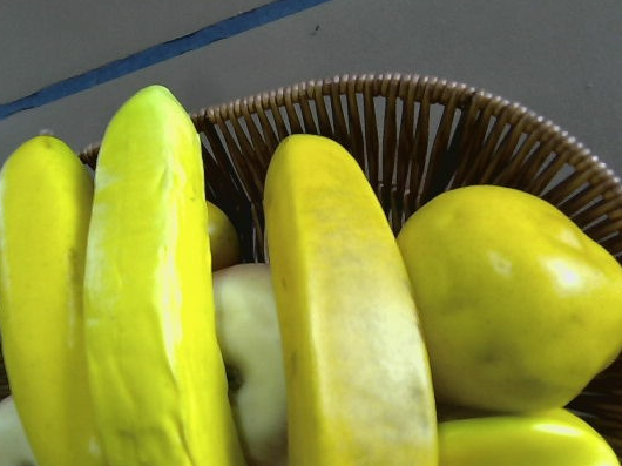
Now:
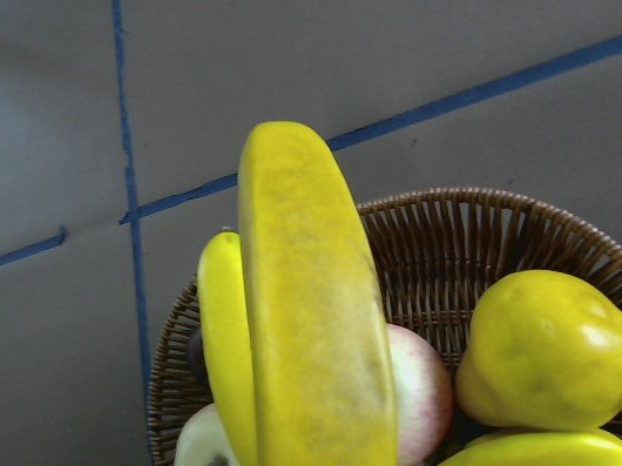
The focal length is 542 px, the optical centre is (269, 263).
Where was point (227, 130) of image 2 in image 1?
[71, 17]
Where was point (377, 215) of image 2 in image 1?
[262, 116]
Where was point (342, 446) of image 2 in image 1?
moved
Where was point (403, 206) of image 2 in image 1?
[297, 102]
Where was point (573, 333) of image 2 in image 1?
[542, 274]
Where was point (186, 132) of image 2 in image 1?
[17, 19]
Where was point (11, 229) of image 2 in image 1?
out of view
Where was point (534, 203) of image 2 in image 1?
[475, 93]
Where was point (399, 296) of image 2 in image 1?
hidden
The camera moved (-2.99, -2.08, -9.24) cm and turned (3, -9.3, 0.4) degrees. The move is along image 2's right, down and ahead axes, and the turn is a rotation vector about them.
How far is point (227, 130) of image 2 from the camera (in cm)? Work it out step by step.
In image 1: (71, 17)
Lens distortion: small
Corrected for the turn = (71, 17) rotated by (-3, 9.3, -0.4) degrees = (168, 61)
Shift in y = 61 − 130 = -69 px
Pixels from centre = 61 − 263 = -202 px
Depth = (focal length × move down − pixels from centre × move ahead) / shift = (542 × (-2.08) − (-202) × (-9.24)) / (-69) = (-1127.36 − 1866.48) / (-69) = -2993.84 / (-69) = 43.4 cm
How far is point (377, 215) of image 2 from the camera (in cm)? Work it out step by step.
In image 1: (262, 116)
Lens distortion: small
Corrected for the turn = (262, 116) rotated by (-3, 9.3, -0.4) degrees = (349, 144)
Shift in y = 144 − 215 = -71 px
Pixels from centre = 144 − 263 = -119 px
Depth = (focal length × move down − pixels from centre × move ahead) / shift = (542 × (-2.08) − (-119) × (-9.24)) / (-71) = (-1127.36 − 1099.56) / (-71) = -2226.92 / (-71) = 31.4 cm
